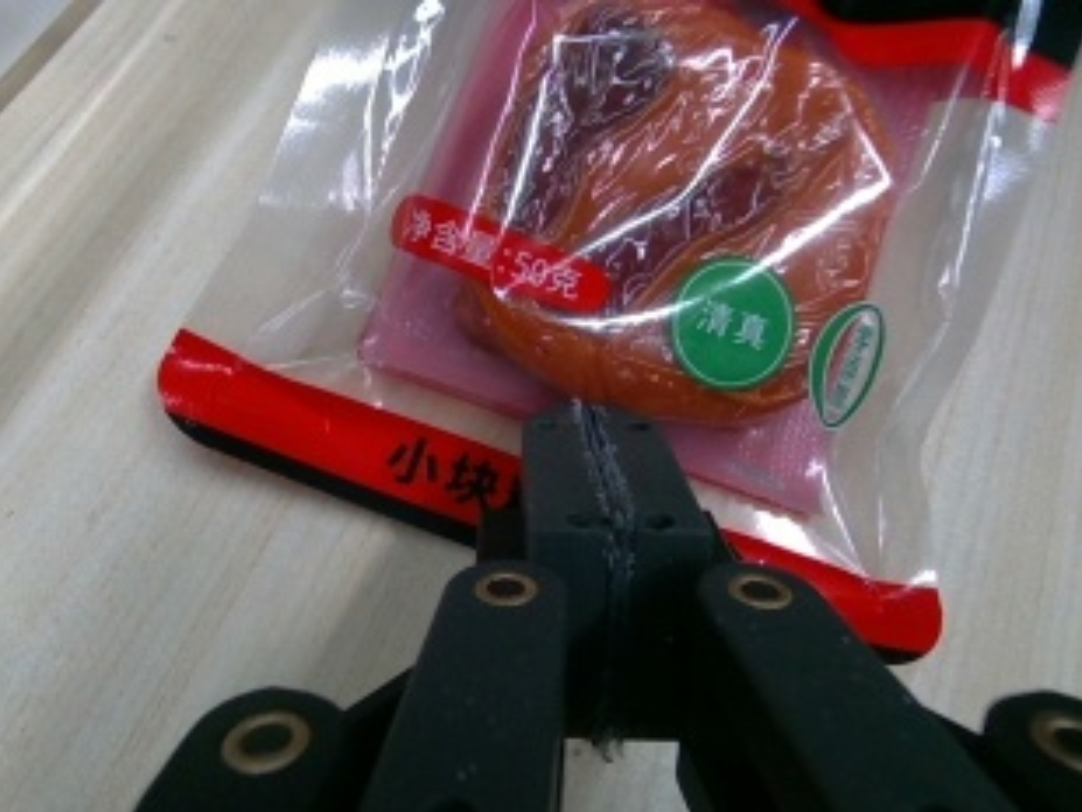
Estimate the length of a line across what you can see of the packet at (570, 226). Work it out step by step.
Physical size ≈ 12.9 cm
Endpoints: (278, 155), (976, 325)
Size in the image = √((976 − 278)² + (325 − 155)²) = 718 px
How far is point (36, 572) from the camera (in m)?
0.099
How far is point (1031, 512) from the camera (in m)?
0.127
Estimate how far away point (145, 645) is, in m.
0.098
